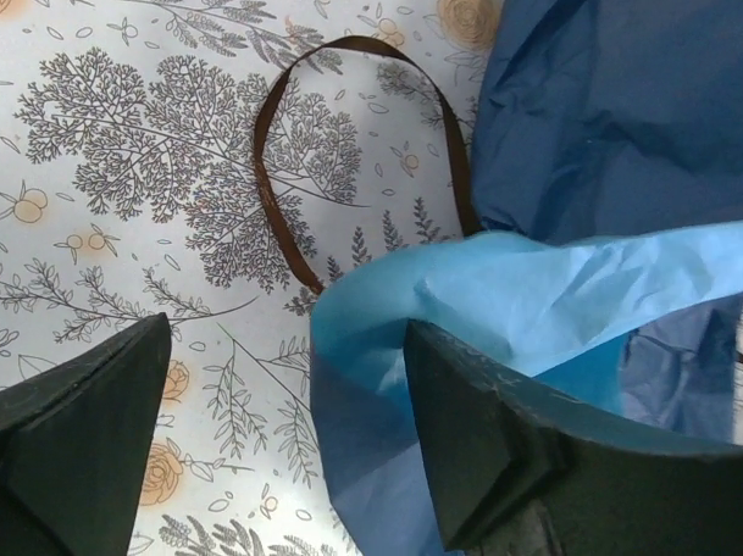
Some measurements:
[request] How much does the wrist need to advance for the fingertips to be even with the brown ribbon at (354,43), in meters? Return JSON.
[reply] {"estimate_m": 0.176}
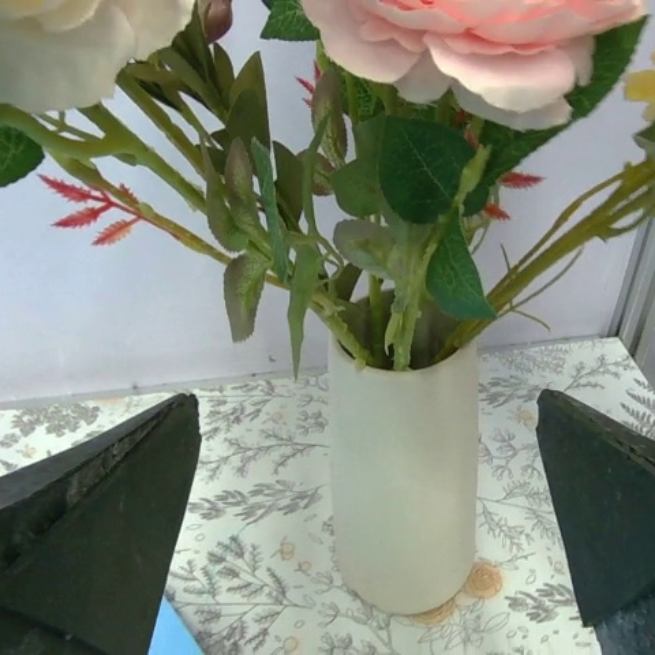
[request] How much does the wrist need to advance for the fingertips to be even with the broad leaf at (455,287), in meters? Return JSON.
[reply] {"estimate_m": 0.046}
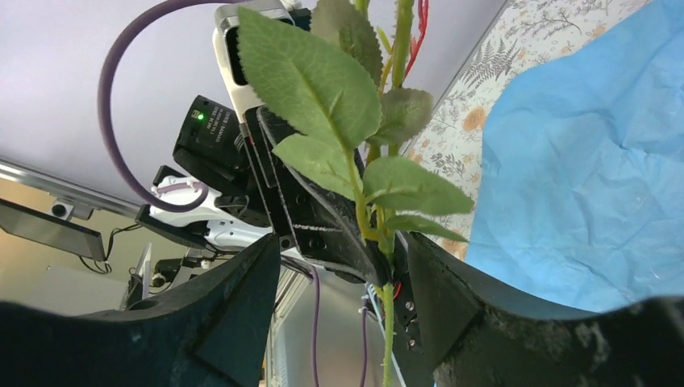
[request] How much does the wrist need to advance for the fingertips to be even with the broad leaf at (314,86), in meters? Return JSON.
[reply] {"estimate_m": 0.006}
